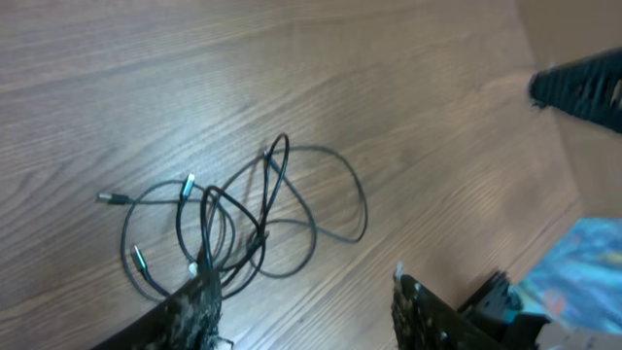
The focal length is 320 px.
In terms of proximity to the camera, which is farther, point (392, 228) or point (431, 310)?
point (392, 228)

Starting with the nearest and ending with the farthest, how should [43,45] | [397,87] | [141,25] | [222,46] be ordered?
[43,45] → [141,25] → [222,46] → [397,87]

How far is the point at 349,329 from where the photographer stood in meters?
0.495

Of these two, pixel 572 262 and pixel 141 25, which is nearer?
pixel 141 25

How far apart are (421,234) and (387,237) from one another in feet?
0.261

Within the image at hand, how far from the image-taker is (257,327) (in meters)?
0.431

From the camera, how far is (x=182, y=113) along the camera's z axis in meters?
0.414

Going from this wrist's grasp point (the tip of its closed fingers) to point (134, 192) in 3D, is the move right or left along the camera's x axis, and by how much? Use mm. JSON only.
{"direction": "left", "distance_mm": 215}

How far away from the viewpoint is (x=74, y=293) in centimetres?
34.6

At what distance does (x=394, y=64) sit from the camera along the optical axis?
0.586 metres

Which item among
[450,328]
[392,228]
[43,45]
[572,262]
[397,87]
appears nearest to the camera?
[450,328]

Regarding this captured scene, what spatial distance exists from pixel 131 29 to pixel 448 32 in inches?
23.48

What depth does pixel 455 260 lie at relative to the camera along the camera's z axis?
611 mm

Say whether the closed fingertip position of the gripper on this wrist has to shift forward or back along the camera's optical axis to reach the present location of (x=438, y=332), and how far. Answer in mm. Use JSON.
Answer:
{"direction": "back", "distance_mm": 32}

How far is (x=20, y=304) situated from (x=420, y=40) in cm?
72.2

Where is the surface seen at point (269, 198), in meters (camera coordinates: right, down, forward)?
(-0.061, 0.033, 0.456)

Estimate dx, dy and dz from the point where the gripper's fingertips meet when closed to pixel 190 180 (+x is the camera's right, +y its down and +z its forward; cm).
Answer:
(-15.6, -2.8, 31.2)

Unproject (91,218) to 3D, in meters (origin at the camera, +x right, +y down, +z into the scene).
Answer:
(-0.253, 0.049, 0.360)

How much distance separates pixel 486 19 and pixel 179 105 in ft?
2.344

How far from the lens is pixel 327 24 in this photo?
529 millimetres

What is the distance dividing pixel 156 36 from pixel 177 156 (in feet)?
0.522

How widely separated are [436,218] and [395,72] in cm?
28.6

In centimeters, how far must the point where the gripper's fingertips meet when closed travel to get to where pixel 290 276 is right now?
38.3

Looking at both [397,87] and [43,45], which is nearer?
[43,45]

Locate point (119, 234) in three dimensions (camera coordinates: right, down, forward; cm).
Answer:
(-22.8, 7.0, 37.0)

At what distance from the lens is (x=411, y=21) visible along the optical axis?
2.029 feet

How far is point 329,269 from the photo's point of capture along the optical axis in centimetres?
48.9
